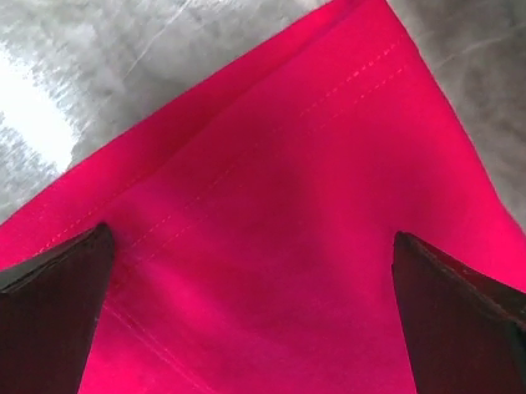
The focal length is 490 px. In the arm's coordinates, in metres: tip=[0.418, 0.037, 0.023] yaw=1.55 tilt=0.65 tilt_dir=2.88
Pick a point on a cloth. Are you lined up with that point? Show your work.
Cloth: at (248, 357)
Where the gripper would land if lowered vertically: (248, 233)
Error right in the picture ≈ 0.000 m
Error up in the picture ≈ -0.046 m
Picture right, in the arm's axes = (cos(yaw), sin(yaw)) = (cos(1.55), sin(1.55)) = (0.021, 1.000)
Picture up, in the arm's axes = (-sin(yaw), cos(yaw)) = (-1.000, 0.021)
Move = error right · picture right + error up · picture up = 0.000 · (0.021, 1.000) + (-0.046) · (-1.000, 0.021) = (0.046, -0.001) m
Target = tip + move = (0.418, 0.037) + (0.046, -0.001) = (0.464, 0.036) m
Length of the move = √(0.046² + (-0.001)²) = 0.046 m
Lined up (within 0.02 m)? 0.046 ≥ 0.02, so no
